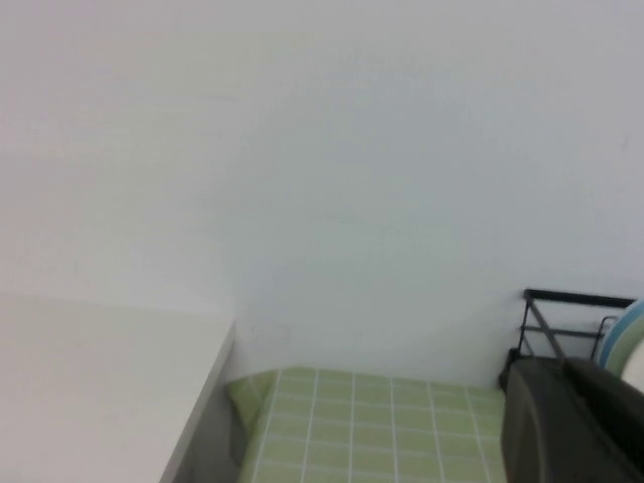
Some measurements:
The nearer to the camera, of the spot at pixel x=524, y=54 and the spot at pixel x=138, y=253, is the spot at pixel x=524, y=54.
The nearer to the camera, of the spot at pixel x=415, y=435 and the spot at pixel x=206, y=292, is the spot at pixel x=415, y=435.
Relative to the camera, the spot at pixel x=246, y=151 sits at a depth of 791 mm.
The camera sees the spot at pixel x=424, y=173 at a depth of 783 mm.
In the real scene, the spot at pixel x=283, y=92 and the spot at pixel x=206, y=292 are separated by 307 mm, point to point.
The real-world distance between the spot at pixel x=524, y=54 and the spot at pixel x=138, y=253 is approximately 567 mm.
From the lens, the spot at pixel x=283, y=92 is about 757 mm away.
